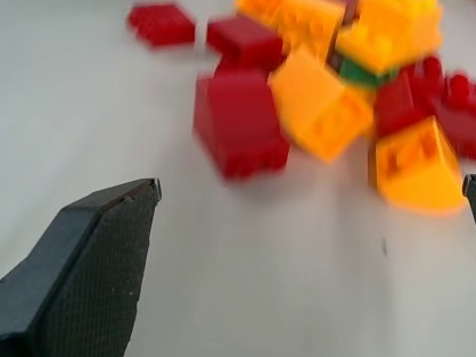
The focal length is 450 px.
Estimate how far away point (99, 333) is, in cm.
7.1
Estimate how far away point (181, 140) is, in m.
0.199
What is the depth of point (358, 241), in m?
0.178
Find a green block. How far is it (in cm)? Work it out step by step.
Pixel: (352, 72)
Edge pixels: (339, 69), (390, 80)
Size in pixels = sqrt((390 - 339)^2 + (80 - 69)^2) = 52 px
True size ≈ 2.6 cm
Distance = focal length * true size / size in pixels = 450 * 2.6 / 52 = 22.5 cm
